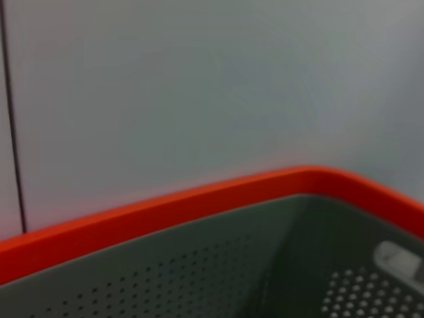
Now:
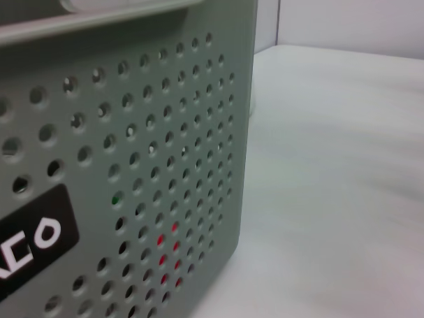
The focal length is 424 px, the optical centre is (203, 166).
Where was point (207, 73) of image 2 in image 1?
out of view
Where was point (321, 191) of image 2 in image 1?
out of view
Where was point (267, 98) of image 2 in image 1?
out of view
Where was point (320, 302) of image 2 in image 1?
out of view
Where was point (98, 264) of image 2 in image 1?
out of view
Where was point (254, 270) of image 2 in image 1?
out of view
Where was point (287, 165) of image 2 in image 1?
out of view
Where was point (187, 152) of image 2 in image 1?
out of view
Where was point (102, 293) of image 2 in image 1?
out of view
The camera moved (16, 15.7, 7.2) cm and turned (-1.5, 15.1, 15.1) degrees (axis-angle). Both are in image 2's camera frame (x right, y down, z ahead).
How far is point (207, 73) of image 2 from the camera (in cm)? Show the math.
Match in image 1: out of view, so can't triangulate
Depth ≈ 17.2 cm
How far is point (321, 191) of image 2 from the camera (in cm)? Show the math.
Match in image 1: out of view, so can't triangulate
Depth ≈ 33.5 cm
